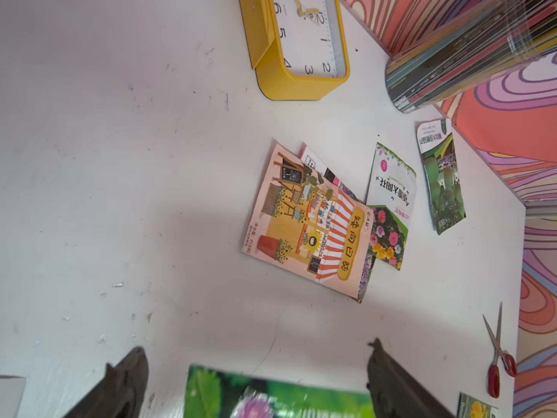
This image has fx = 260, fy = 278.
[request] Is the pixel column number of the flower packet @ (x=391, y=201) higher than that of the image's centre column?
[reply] Yes
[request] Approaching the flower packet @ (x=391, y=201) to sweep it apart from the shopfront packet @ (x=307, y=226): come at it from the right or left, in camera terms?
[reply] Left
